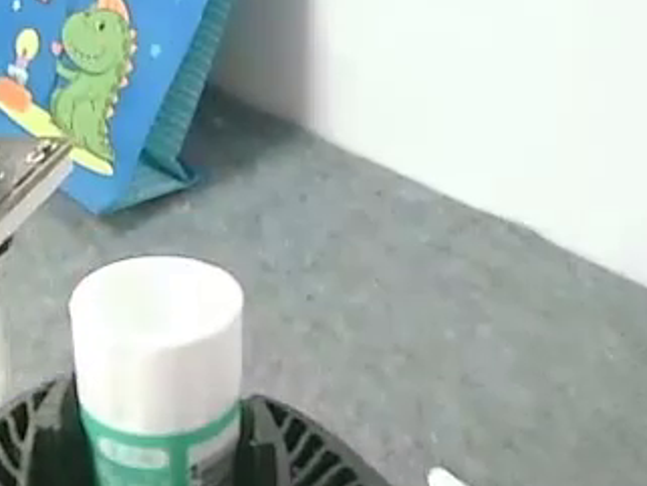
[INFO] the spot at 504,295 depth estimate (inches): 20
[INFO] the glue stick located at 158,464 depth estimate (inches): 4
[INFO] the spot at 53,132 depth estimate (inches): 23
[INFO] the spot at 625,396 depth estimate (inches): 18
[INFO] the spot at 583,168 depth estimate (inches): 20
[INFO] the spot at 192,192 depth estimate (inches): 23
